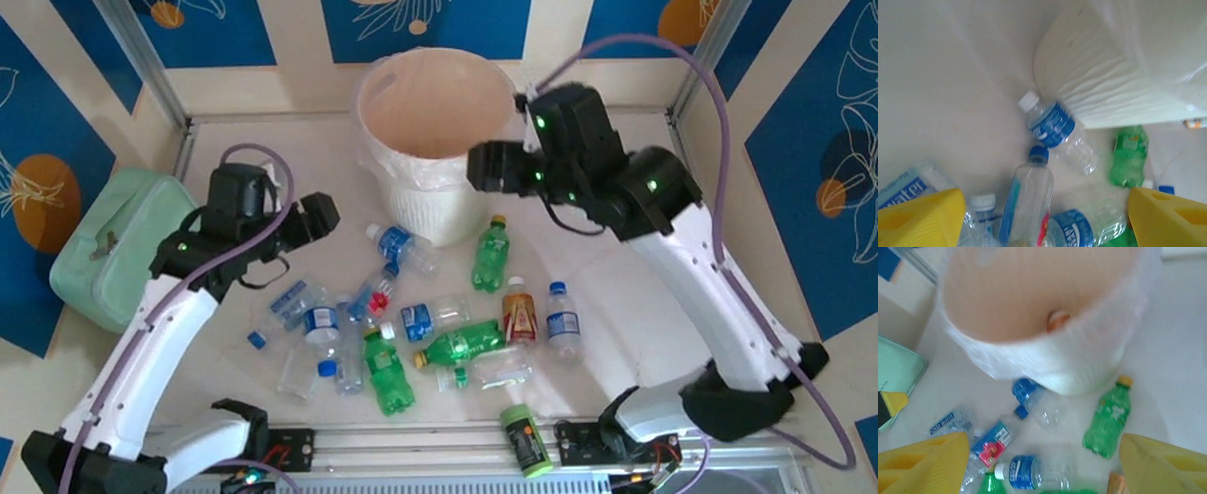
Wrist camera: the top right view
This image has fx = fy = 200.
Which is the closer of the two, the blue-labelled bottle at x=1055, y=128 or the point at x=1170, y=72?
the point at x=1170, y=72
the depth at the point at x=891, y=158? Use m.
0.248 m
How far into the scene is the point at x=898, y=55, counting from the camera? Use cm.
27.0 cm
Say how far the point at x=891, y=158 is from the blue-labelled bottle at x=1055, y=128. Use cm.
21.6 cm
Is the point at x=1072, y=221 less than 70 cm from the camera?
yes
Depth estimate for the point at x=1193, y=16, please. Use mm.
132 mm
